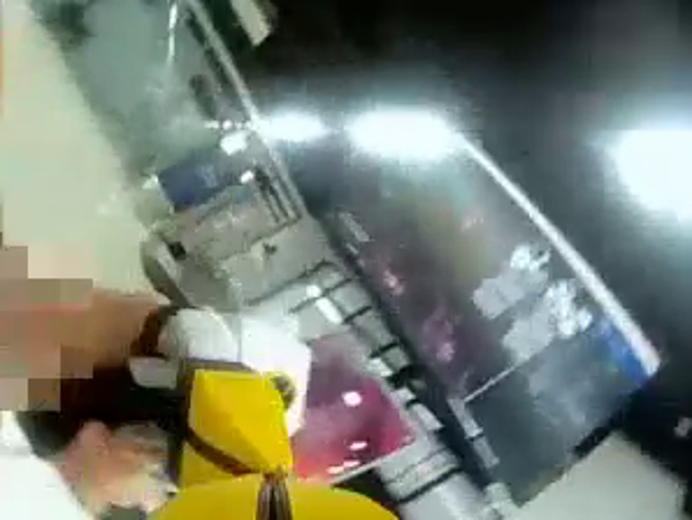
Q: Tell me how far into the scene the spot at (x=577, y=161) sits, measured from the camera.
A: approximately 2311 millimeters
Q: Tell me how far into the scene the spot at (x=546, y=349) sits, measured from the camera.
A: approximately 742 millimeters
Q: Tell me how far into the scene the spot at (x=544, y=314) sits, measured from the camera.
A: approximately 769 millimeters
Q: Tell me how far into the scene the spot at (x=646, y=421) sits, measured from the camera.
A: approximately 2545 millimeters
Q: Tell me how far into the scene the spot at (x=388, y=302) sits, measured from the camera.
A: approximately 827 millimeters
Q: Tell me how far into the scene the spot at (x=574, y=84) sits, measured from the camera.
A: approximately 2065 millimeters
